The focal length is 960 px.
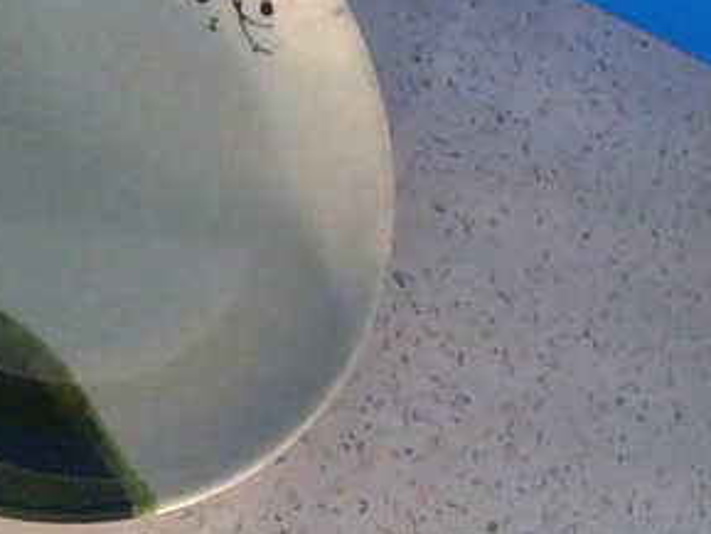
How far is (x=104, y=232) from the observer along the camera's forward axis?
20.7 centimetres

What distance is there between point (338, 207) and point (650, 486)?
0.152 metres

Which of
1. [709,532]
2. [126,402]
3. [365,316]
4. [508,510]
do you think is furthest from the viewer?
[709,532]

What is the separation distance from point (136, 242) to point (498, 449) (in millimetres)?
118

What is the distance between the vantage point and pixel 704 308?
0.342 m

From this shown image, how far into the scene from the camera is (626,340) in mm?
312

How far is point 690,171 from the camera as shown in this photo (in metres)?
0.350

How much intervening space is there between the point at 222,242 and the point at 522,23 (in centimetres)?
13.5

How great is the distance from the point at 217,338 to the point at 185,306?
10mm

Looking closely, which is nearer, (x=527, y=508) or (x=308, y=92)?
(x=308, y=92)

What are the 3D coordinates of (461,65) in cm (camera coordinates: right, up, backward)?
(3.1, 5.8, -28.5)

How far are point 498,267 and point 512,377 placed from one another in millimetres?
33

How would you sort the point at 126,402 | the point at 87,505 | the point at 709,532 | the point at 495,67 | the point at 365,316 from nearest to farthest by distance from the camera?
1. the point at 87,505
2. the point at 126,402
3. the point at 365,316
4. the point at 495,67
5. the point at 709,532

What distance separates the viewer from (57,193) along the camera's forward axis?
203mm

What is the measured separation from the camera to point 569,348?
0.293 meters

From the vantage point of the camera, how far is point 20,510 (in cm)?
16.7

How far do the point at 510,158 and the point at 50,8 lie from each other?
138 millimetres

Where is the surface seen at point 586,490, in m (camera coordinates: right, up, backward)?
(0.072, -0.069, -0.287)

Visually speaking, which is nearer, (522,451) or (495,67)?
(522,451)

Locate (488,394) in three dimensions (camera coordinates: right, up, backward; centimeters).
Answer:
(3.8, -3.6, -26.8)

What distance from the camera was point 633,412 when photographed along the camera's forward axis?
0.307m

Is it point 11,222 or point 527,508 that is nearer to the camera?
point 11,222

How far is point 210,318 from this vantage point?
218 millimetres
